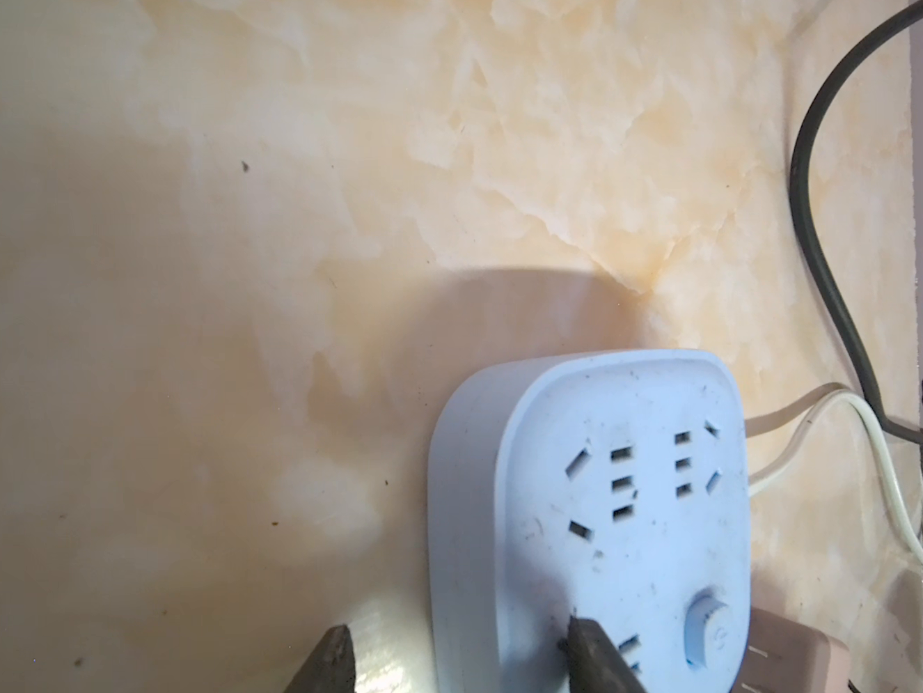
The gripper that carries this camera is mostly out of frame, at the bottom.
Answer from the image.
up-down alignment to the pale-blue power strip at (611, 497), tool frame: Up: 2.0cm
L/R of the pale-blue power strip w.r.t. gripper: Right
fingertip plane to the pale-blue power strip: 2.3cm
